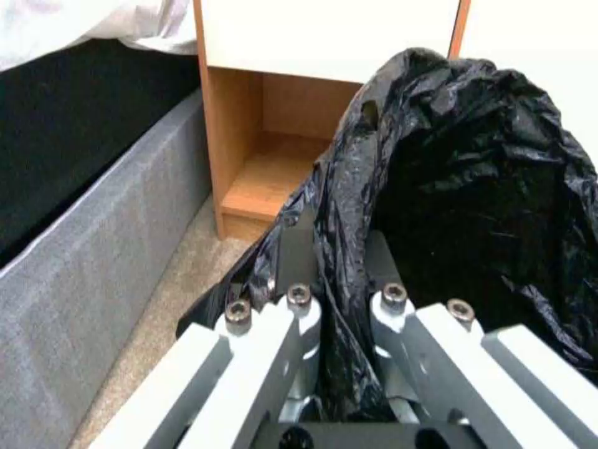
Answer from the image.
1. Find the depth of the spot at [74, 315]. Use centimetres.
36.8 cm
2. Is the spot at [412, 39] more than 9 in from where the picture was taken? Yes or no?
Yes
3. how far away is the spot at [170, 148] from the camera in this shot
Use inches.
21.9 in
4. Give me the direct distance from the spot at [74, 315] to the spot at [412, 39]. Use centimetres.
51.4 cm
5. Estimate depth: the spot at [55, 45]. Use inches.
11.1 in
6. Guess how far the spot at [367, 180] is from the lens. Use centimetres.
11.8 cm
